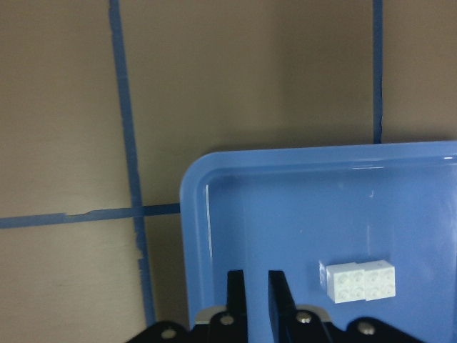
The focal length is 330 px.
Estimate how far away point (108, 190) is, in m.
0.30
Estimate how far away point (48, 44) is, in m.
0.28
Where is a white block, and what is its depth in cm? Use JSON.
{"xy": [345, 278], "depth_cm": 32.2}
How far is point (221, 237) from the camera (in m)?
0.32
